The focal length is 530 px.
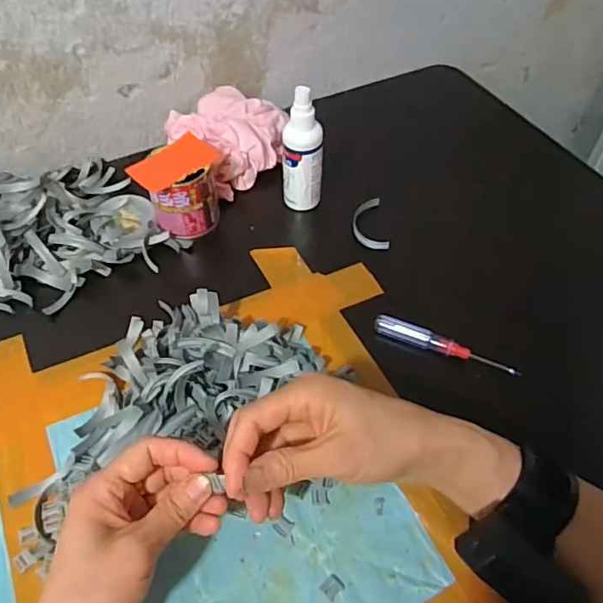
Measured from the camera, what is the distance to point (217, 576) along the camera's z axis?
0.352m

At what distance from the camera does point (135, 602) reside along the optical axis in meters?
0.275

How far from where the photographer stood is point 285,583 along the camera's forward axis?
350 mm

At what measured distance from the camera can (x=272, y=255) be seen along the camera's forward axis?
52.4 centimetres

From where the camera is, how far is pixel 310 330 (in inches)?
18.68

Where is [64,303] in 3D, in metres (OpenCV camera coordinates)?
(-0.223, 0.002, 0.489)

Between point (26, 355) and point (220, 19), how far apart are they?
400 millimetres

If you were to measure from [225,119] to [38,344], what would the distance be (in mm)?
295

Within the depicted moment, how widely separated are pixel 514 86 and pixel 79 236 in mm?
717

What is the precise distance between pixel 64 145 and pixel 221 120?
0.184 meters

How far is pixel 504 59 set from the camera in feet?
2.653

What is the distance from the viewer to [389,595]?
0.347 m

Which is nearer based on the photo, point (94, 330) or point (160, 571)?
point (160, 571)

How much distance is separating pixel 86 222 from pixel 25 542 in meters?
0.307

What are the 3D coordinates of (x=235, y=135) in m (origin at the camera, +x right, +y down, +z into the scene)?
(-0.071, -0.176, 0.562)

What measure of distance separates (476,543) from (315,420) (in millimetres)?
108

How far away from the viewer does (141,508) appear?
12.68 inches

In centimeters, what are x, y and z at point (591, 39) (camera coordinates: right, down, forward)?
(47.7, -43.2, 89.9)

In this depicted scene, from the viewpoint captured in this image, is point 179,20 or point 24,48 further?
point 179,20

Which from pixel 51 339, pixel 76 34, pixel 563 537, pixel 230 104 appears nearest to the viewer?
pixel 563 537

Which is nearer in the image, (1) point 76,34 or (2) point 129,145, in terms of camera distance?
(1) point 76,34

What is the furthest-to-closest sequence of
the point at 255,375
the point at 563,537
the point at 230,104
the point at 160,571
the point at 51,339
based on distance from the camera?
the point at 230,104
the point at 51,339
the point at 255,375
the point at 160,571
the point at 563,537

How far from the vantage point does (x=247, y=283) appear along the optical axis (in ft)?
1.987
